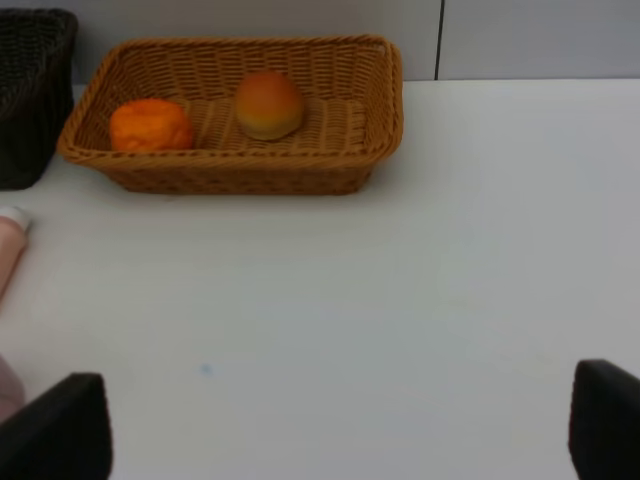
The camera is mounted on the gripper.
the spot at pixel [102, 155] further than 33 centimetres from cam

Yes.

Could you figure out which of the table at pixel [400, 301] and the spot at pixel [83, 25] is farther away?

The spot at pixel [83, 25].

How far does the spot at pixel [611, 212] lie from the point of view of this shot?

Around 50.6 centimetres.

The spot at pixel [485, 216] or the spot at pixel [231, 413]: which one is farther away from the camera?

The spot at pixel [485, 216].

I'd like to know the distance between the spot at pixel [21, 362] and the spot at pixel [102, 155].

Around 17.2 centimetres.

